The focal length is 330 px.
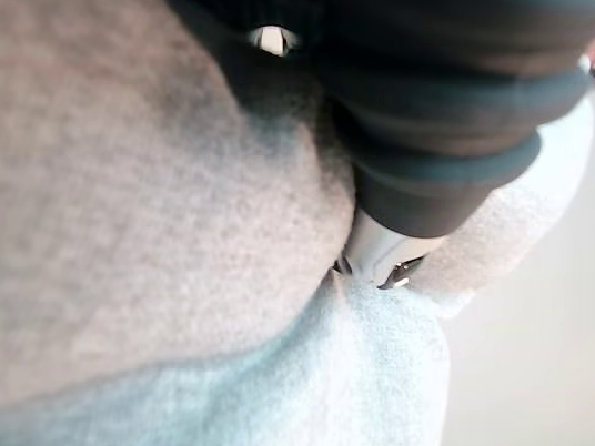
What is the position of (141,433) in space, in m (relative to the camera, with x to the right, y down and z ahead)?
(-0.029, 0.039, 0.062)

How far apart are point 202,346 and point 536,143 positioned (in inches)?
3.04

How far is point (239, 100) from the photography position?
65mm

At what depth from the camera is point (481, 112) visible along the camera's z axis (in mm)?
53

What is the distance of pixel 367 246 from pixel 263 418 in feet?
0.15

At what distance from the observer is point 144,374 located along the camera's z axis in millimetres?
63

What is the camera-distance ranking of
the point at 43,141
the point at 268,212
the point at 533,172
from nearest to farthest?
the point at 43,141, the point at 268,212, the point at 533,172

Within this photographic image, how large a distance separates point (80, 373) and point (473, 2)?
0.268 feet

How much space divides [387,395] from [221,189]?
0.08 m

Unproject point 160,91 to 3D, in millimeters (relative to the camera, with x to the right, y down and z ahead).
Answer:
(-24, -23, 58)

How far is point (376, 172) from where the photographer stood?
0.217 feet

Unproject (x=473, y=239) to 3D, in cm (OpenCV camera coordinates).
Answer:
(5.1, 0.5, 9.9)

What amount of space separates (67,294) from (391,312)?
0.09 metres

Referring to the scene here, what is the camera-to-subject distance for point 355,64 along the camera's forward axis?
5.5cm

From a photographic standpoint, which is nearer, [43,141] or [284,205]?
[43,141]

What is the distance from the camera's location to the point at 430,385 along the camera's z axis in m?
0.11

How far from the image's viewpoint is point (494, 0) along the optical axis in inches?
1.73

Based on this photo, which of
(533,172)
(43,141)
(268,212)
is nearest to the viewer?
(43,141)

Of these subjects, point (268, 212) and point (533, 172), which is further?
point (533, 172)

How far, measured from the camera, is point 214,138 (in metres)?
0.06

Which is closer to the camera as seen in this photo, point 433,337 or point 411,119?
point 411,119

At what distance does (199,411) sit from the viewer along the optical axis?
2.67 inches
